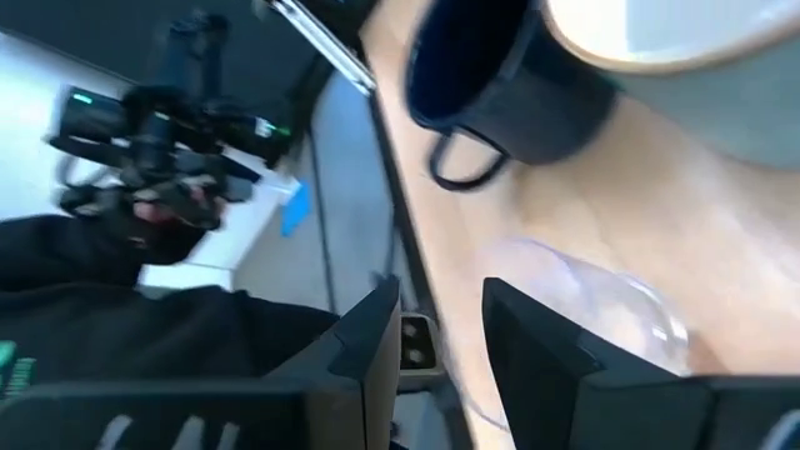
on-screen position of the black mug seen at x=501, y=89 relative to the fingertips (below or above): above
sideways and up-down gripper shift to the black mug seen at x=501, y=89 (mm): right by 31 and up by 49
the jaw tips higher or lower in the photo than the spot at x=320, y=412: higher
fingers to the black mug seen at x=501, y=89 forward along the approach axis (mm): 96
